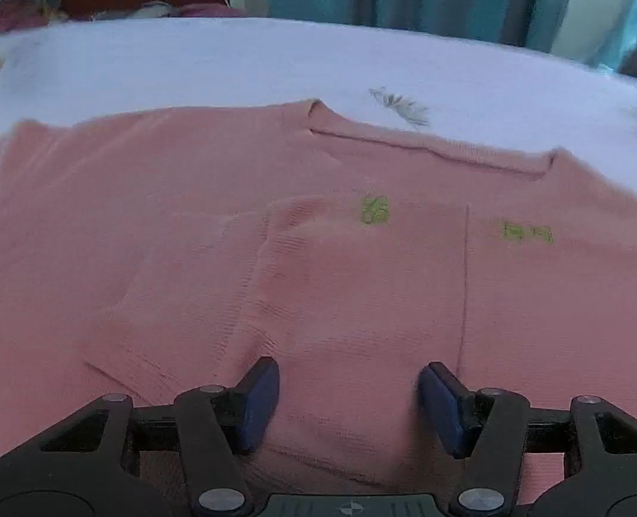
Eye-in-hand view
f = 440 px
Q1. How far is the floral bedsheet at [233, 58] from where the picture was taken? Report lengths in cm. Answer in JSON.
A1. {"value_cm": 36.2}

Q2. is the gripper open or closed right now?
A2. the gripper is open, with a clear gap between its fingers.

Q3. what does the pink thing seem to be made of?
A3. it looks like a soft knitted fabric.

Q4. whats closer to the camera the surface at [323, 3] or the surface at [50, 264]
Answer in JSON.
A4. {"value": "surface at [50, 264]"}

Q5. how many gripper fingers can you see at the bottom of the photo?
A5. two

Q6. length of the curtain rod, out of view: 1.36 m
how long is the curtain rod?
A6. 1.36 m

